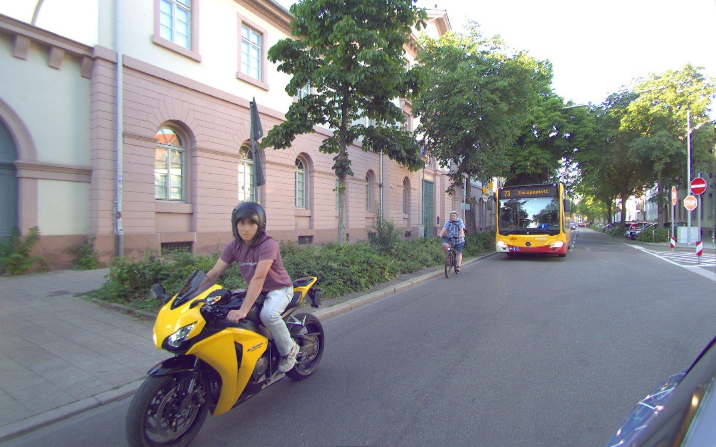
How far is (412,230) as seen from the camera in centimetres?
2526

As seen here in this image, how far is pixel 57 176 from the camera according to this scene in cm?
903

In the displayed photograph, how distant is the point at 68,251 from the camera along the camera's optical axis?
9.21 meters

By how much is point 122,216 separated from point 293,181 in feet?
23.2

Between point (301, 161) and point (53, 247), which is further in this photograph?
point (301, 161)

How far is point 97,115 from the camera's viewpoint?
9504 millimetres

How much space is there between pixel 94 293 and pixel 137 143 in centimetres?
493

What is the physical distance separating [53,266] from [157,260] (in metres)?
3.66

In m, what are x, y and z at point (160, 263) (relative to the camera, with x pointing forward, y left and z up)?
(7.49, 3.91, -0.86)

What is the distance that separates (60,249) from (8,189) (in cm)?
166

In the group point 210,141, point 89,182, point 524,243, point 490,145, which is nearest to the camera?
point 89,182

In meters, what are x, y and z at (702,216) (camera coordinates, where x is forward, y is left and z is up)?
(34.92, -32.92, 0.21)

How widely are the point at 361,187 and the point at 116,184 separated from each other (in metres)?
12.9

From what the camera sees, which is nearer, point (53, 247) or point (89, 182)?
point (53, 247)

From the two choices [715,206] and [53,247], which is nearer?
[53,247]

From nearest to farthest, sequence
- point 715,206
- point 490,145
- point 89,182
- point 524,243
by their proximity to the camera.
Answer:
1. point 89,182
2. point 524,243
3. point 490,145
4. point 715,206

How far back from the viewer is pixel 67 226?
926cm

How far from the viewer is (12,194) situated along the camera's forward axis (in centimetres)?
853

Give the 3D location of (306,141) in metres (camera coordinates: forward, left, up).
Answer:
(16.64, 2.09, 3.37)

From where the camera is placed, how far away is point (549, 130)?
28.7 meters

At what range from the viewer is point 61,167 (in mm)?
9046

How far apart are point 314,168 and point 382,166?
6.70m

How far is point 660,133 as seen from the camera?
24528 millimetres
